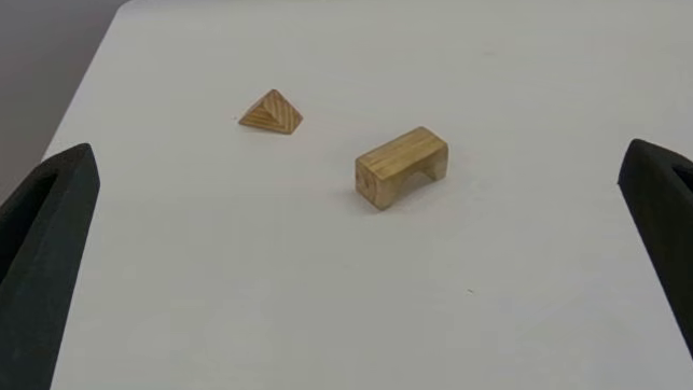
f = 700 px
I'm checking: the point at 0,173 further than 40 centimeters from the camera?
Yes.
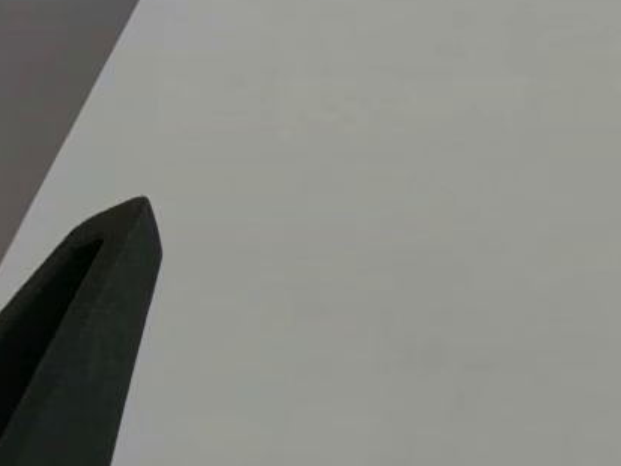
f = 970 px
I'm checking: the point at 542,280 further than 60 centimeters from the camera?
No.
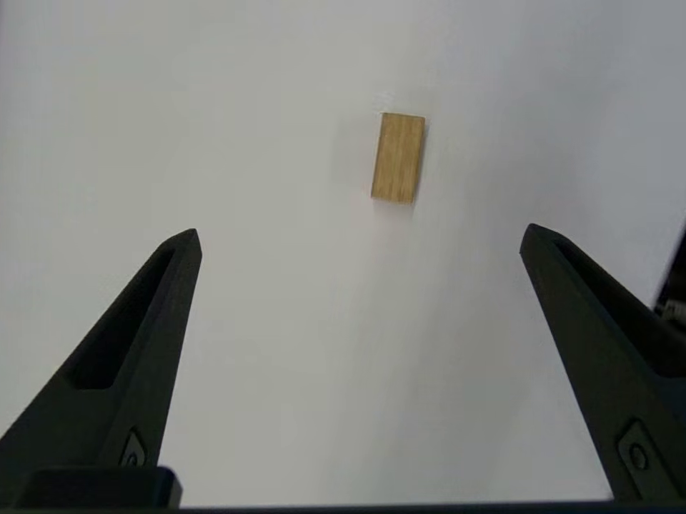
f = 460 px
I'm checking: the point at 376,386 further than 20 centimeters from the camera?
Yes.
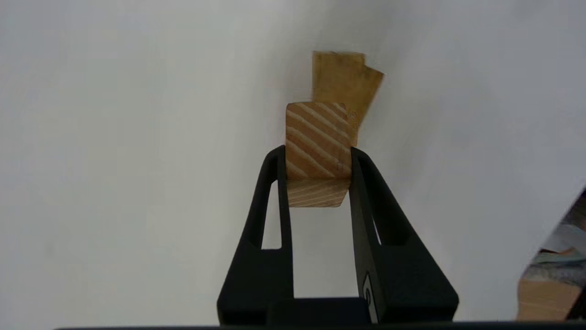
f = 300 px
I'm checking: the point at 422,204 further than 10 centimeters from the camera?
Yes.
